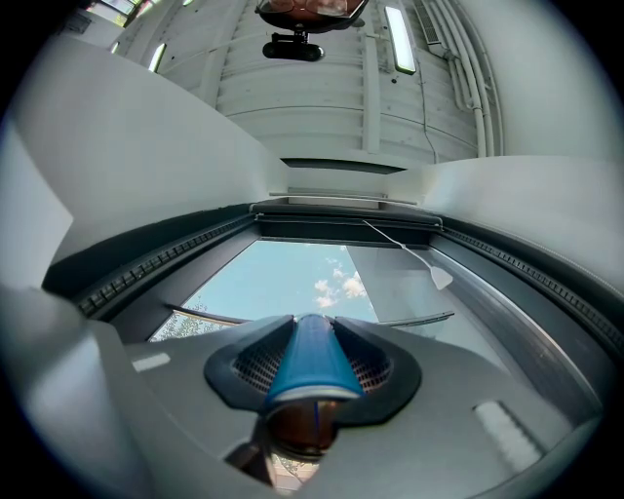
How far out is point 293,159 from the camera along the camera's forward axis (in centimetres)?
114.6

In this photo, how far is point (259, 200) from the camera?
1.858ft

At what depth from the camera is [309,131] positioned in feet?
3.934

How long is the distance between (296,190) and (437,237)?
3.136 feet

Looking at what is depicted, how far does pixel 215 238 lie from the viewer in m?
0.263

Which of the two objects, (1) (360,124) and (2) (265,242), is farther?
(1) (360,124)

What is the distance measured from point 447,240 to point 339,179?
0.873 meters

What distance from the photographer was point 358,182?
107.6 cm

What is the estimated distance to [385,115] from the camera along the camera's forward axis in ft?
3.605

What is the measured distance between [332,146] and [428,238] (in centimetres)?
122.6

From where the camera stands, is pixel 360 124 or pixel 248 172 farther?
pixel 360 124

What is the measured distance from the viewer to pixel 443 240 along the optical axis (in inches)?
16.48

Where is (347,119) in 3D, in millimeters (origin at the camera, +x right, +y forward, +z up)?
(309, 1143, 1211)

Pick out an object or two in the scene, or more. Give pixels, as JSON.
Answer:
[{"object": "blade", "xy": [414, 319]}, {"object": "blue handle", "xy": [309, 359]}]

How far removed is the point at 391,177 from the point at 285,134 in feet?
3.473

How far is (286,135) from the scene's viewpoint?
121.9cm

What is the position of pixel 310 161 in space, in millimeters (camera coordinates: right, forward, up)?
(-41, 1152, 716)

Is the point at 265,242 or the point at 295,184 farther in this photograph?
the point at 295,184
